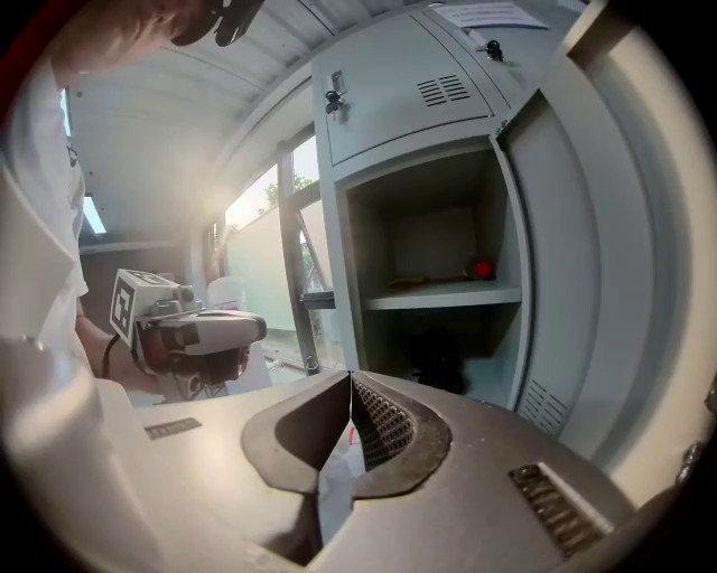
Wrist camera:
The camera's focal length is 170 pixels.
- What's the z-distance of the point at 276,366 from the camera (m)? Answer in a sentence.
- The distance from the camera to the point at 276,366 is 1.434 m.
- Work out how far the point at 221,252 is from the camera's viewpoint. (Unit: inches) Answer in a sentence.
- Along the camera's viewing axis, the point at 221,252 is 87.9 in out.
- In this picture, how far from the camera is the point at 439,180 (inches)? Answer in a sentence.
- In camera coordinates, the point at 439,180 has a depth of 11.8 in.
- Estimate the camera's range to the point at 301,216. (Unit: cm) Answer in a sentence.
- The distance from the camera to the point at 301,216 is 139.0 cm.
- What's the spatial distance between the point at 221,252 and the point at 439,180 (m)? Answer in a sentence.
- Measured in 3D, the distance from the point at 221,252 to the point at 439,180 is 3.039 m.
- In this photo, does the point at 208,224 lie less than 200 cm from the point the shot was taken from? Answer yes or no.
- no
